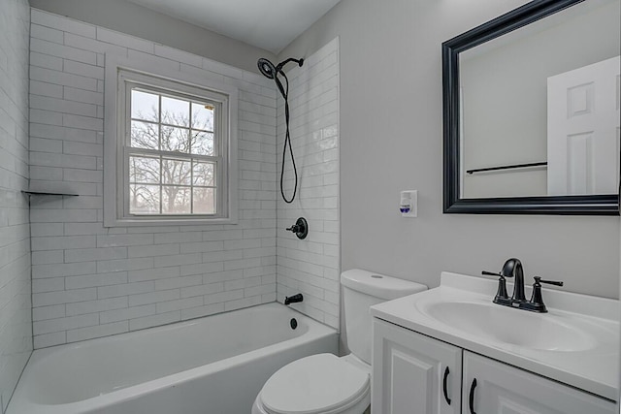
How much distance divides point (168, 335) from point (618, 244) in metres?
2.42

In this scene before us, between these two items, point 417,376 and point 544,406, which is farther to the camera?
point 417,376

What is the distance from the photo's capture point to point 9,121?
142 cm

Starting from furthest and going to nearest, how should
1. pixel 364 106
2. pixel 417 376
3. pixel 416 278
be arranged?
pixel 364 106 → pixel 416 278 → pixel 417 376

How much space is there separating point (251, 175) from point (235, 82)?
765 millimetres

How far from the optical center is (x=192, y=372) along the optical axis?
5.16 feet

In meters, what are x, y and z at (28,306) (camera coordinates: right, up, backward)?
(-1.58, -0.56, -1.77)

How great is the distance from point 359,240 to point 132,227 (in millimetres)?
1518

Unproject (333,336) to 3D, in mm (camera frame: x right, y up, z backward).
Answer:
(151, -860, -2086)

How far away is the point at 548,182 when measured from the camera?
1.15m

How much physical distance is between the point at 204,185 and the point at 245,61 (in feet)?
3.61

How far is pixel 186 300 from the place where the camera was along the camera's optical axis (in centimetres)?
234

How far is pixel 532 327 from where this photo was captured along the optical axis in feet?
3.49

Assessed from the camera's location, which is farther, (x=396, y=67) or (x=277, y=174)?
(x=277, y=174)

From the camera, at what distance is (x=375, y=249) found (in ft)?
6.08

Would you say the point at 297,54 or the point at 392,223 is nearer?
the point at 392,223

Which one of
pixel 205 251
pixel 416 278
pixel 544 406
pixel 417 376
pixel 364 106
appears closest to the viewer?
pixel 544 406

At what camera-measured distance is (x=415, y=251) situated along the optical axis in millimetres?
1626

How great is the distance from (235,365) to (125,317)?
0.96 meters

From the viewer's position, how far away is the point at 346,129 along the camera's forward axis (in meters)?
2.05

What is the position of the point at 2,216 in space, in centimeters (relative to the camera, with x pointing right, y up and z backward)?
(-127, -4, -130)

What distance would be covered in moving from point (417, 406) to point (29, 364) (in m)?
1.99

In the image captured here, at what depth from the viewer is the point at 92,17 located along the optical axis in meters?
2.00
